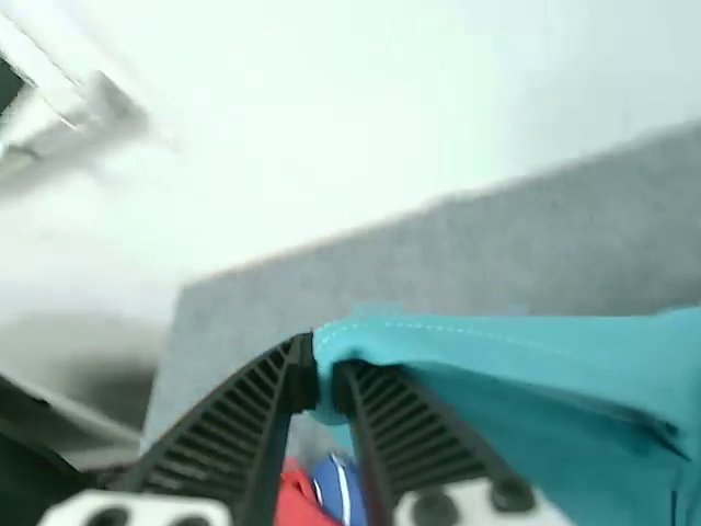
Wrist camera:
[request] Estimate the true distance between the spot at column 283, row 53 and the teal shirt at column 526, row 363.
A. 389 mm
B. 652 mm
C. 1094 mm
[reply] A.
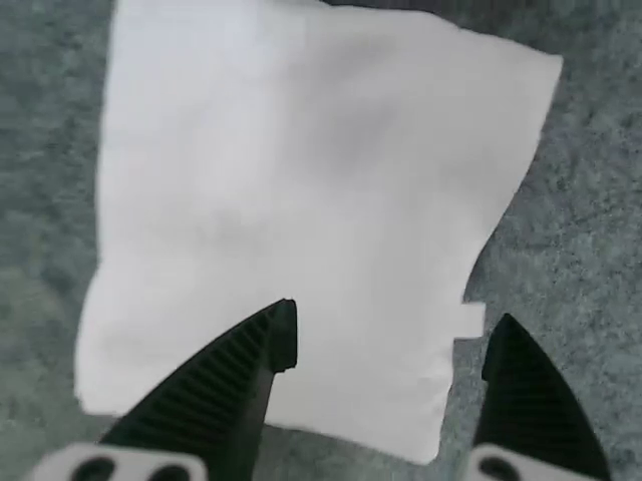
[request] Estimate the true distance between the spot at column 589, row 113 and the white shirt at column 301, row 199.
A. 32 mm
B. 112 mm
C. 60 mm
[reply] B.
